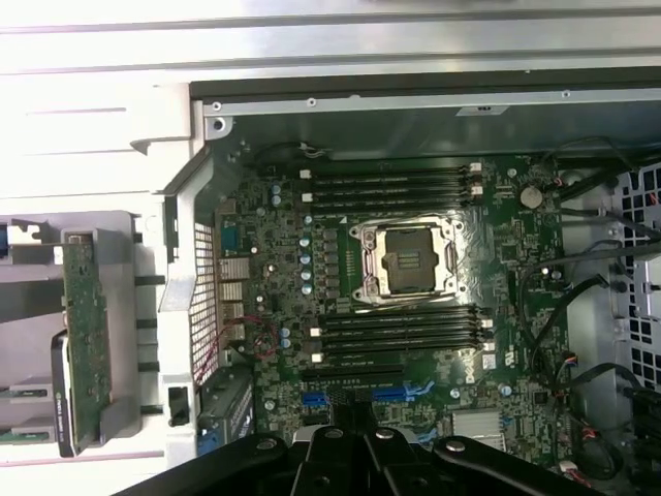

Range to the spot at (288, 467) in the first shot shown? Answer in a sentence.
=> Its depth is about 99 mm.
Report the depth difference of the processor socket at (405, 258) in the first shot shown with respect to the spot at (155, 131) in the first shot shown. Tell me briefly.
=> Roughly 148 mm.
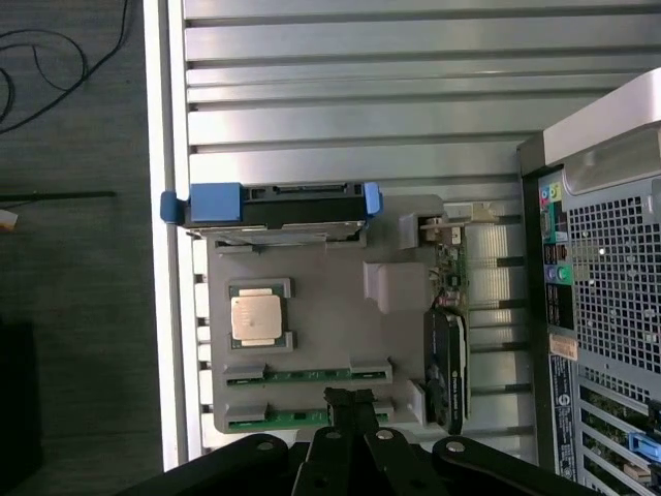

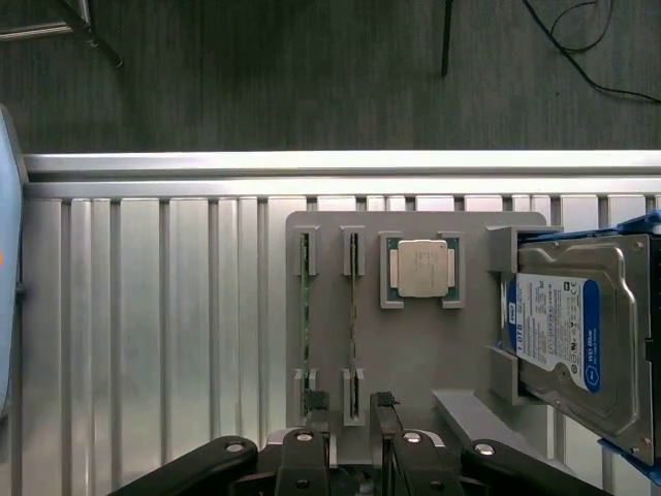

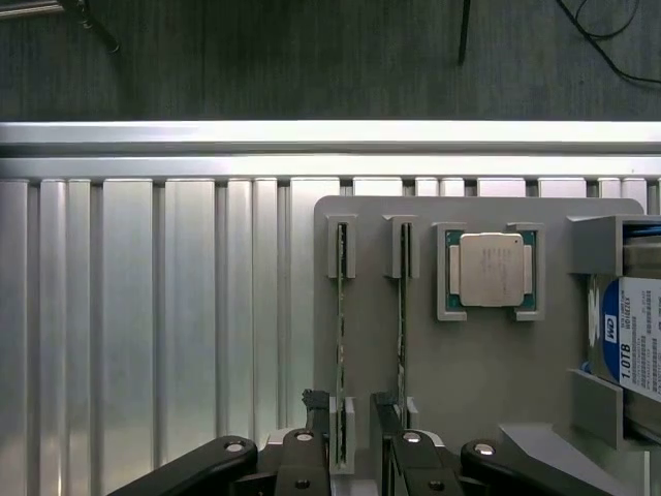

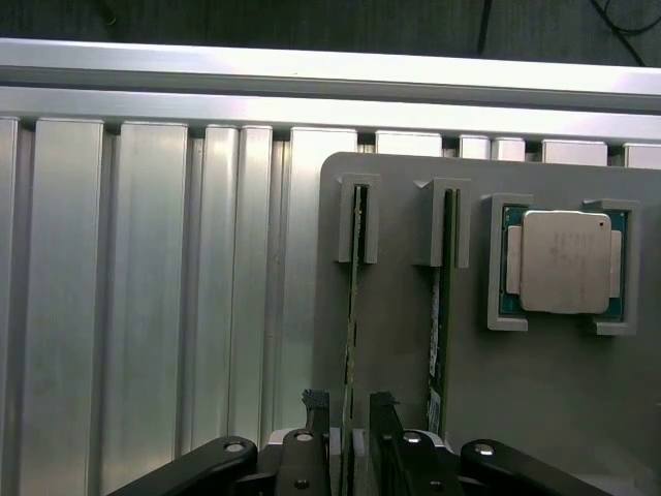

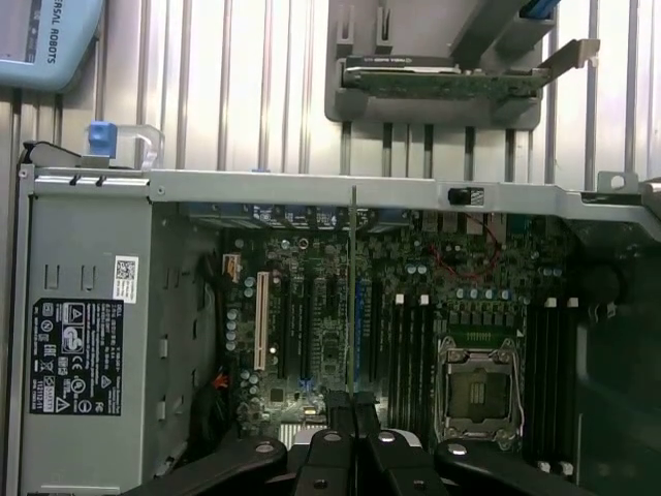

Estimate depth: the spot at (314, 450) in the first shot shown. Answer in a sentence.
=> It's 97 mm away.
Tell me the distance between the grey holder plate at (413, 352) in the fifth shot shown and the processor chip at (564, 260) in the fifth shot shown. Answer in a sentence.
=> It's about 74 mm.
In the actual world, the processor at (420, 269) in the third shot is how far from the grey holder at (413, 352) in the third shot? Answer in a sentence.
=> It comes to 67 mm.
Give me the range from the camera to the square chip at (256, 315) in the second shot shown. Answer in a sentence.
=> It's about 354 mm away.
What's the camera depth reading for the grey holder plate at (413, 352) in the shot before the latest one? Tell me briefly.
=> Roughly 180 mm.
